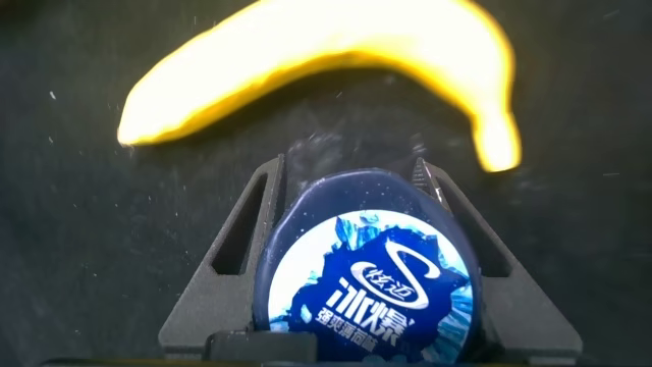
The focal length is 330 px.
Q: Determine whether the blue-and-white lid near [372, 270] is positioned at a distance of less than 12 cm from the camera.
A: Yes.
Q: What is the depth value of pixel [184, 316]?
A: 6.8 cm.
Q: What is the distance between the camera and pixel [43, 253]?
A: 18.3 cm.
